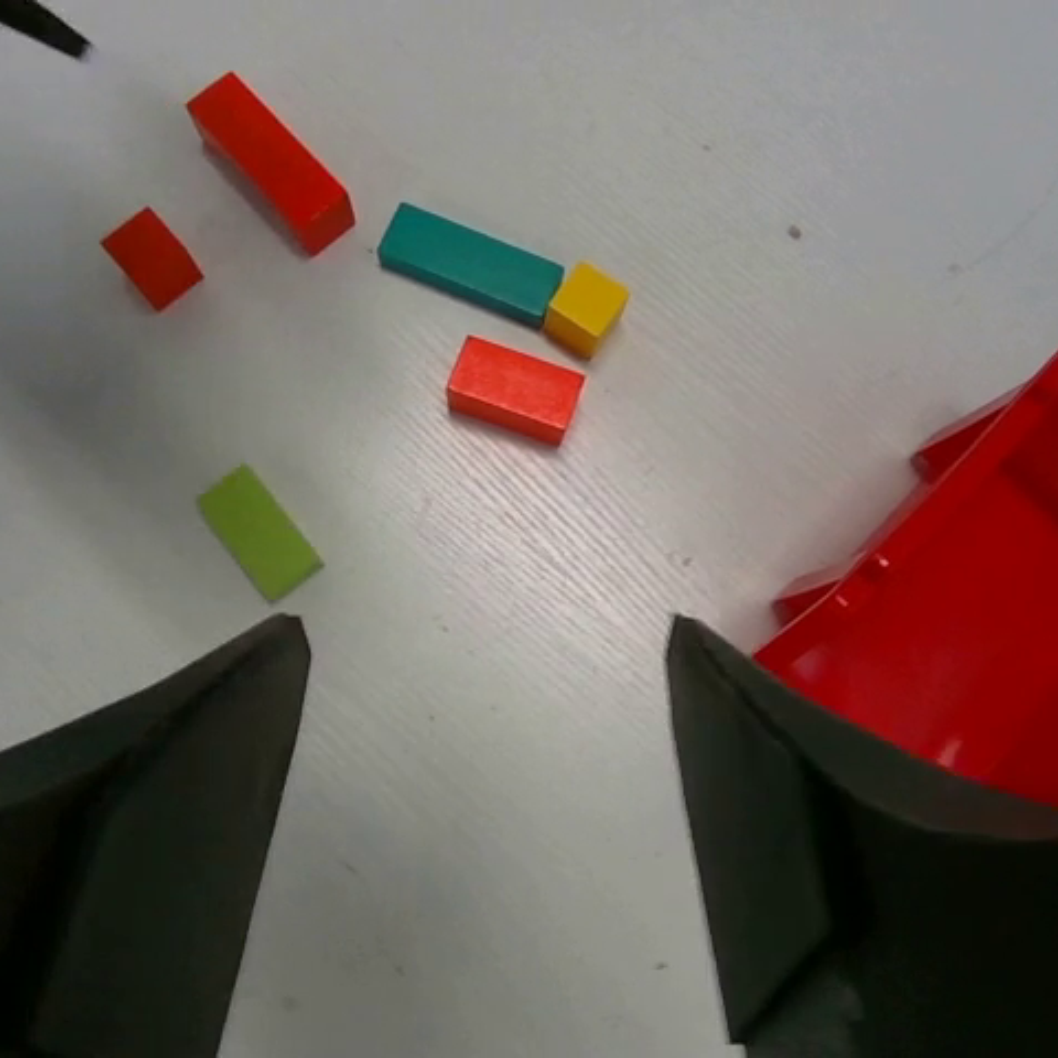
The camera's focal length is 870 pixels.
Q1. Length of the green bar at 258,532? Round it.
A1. 5 cm

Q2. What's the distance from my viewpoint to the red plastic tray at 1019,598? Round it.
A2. 36 cm

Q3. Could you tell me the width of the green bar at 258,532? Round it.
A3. 3 cm

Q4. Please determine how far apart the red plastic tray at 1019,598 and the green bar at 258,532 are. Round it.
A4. 31 cm

